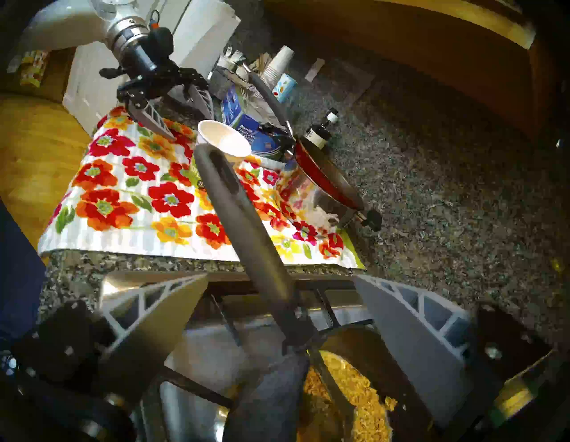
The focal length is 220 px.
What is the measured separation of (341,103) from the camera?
76.2 cm

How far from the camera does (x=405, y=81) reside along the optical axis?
571 millimetres

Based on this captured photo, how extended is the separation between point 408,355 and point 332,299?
278 mm

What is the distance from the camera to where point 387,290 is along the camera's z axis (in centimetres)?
8.6

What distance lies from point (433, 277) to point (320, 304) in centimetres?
31.6

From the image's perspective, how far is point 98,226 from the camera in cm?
21.1

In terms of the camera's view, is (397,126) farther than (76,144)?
No

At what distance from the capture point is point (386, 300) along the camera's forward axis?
0.085 m

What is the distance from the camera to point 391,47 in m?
0.529

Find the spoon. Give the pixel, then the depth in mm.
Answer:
(243, 234), 108 mm

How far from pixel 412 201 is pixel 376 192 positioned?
106 millimetres

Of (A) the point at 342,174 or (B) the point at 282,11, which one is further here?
(B) the point at 282,11

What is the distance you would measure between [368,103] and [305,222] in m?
0.500

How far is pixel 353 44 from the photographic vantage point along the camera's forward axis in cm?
75.5

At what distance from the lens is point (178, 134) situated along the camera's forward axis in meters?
0.421

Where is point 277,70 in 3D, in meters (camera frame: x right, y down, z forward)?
(-0.014, -0.633, 0.871)

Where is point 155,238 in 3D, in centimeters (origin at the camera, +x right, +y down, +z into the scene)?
(-14.7, 2.2, 24.2)

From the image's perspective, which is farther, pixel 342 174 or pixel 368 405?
pixel 342 174
